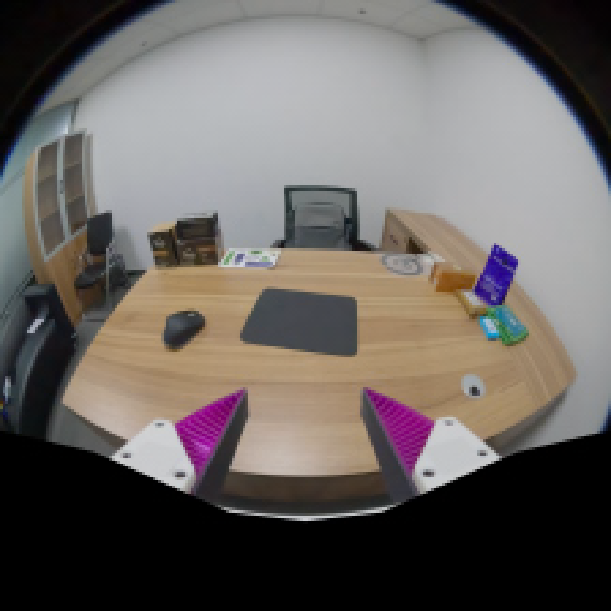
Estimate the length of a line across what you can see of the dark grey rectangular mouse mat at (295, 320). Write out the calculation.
Real span: about 25.8 cm
Edges: (248, 315), (357, 327)
Span in the image = sqrt((357 - 248)^2 + (327 - 315)^2) = 110 px
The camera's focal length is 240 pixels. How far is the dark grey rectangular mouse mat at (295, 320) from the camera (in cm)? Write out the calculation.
Depth = focal length * real span / span in the image = 240 * 25.8 / 110 = 56.3 cm
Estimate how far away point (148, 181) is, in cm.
155.4
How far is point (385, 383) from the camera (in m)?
0.42
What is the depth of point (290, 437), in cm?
33.6
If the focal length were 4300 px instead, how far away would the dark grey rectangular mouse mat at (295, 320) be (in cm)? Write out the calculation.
Depth = focal length * real span / span in the image = 4300 * 25.8 / 110 = 1008.5 cm
